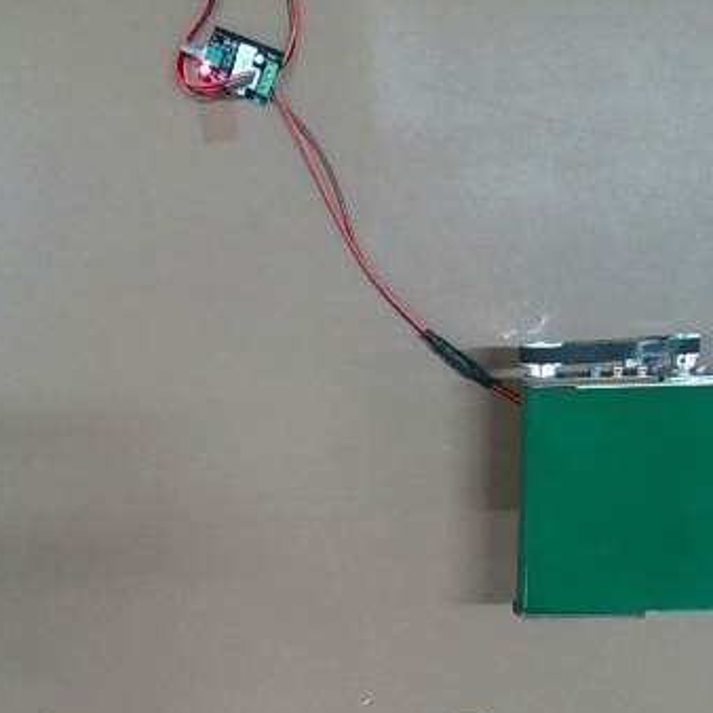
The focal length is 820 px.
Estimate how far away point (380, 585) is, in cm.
60.6
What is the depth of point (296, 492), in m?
0.594
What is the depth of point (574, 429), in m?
0.509
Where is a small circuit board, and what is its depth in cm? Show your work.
Pixel: (230, 55)
Endpoints: (206, 53), (275, 80)
Span in the image = √((275 - 206)² + (80 - 53)²) = 74 px
Actual span ≈ 4.8 cm
Distance = focal length × actual span / span in the image = 820 × 4.8 / 74 = 53.2 cm
